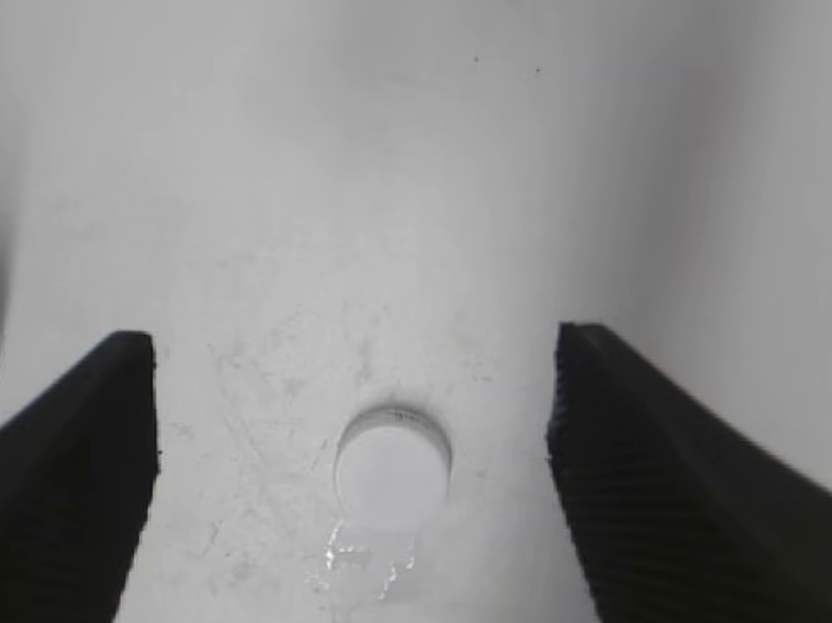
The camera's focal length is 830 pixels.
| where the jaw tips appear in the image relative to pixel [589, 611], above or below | above |
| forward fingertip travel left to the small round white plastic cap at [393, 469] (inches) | 4.7 |
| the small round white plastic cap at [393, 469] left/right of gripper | right |
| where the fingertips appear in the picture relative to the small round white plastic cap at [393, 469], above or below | above |
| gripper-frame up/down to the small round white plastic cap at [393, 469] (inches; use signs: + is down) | +4.8 |
